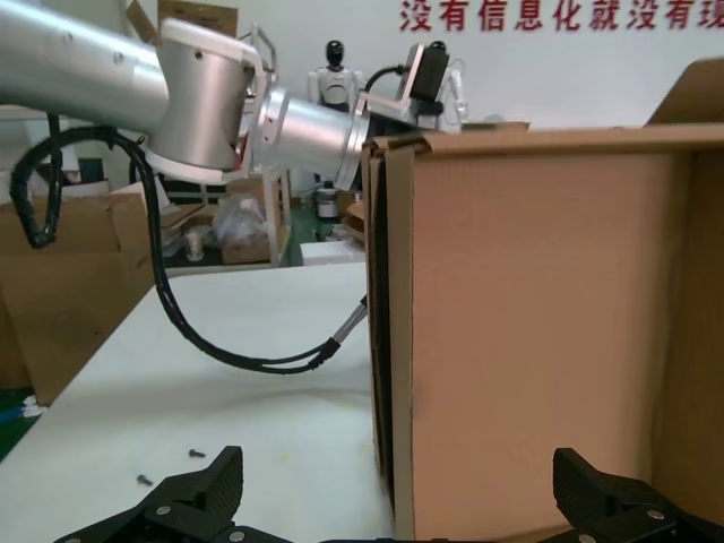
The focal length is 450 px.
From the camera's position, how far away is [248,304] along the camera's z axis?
0.67 m

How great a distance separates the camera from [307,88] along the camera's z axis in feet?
11.72

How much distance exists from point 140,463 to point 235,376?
138 millimetres

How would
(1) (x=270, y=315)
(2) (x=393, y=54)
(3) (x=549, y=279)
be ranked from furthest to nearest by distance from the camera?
1. (2) (x=393, y=54)
2. (1) (x=270, y=315)
3. (3) (x=549, y=279)

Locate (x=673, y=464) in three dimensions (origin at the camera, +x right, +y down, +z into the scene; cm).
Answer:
(18.9, 11.6, 26.7)

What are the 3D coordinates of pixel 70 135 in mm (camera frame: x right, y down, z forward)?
(-253, -120, 378)

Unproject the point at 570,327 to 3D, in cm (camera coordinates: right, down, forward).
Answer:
(11.6, 3.0, 24.8)

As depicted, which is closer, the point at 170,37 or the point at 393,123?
the point at 170,37

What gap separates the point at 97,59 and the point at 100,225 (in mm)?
1167

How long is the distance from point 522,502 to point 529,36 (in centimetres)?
458.2

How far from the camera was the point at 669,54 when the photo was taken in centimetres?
412.9

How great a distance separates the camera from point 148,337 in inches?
22.89

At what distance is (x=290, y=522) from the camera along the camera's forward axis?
1.008ft

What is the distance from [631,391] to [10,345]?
6.550 feet

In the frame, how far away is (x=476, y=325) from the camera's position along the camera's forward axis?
0.777 feet

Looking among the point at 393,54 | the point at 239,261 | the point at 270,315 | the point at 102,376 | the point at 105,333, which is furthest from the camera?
the point at 393,54

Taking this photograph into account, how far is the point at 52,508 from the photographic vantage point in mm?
324

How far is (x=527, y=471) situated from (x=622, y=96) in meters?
4.94

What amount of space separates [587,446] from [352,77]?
3643mm

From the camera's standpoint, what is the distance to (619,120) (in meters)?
4.25

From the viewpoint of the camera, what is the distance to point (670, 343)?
262 millimetres

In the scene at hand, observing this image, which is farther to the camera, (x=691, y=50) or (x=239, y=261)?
(x=691, y=50)
